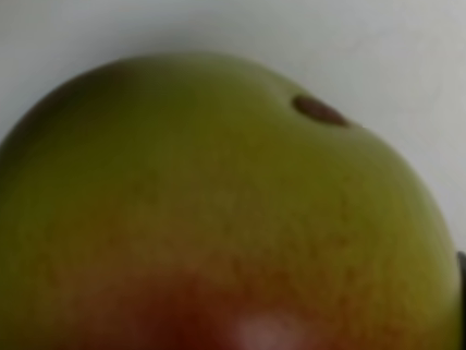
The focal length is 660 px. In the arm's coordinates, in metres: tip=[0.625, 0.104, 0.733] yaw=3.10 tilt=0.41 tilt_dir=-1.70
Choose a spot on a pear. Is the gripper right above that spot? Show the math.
Pear: pixel (204, 219)
Going straight down, the gripper lands at: (213, 275)
Offset right in the picture ≈ -0.005 m
Offset up in the picture ≈ 0.018 m
Picture right, in the arm's axes = (cos(yaw), sin(yaw)) = (cos(3.10), sin(3.10)) = (-0.999, 0.042)
Picture up, in the arm's axes = (-sin(yaw), cos(yaw)) = (-0.042, -0.999)
Move = offset right × picture right + offset up × picture up = -0.005 × (-0.999, 0.042) + 0.018 × (-0.042, -0.999) = (0.004, -0.018) m
Target = tip + move = (0.625, 0.104) + (0.004, -0.018) = (0.629, 0.086) m
Distance to move = √(0.004² + (-0.018)²) = 0.018 m
Lined up (within 0.02 m)? 0.018 < 0.02, so yes
